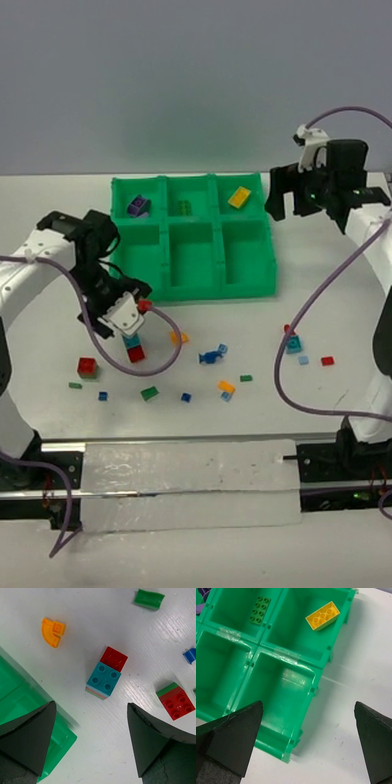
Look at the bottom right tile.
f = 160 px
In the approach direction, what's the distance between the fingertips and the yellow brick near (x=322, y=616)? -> About 24 centimetres.
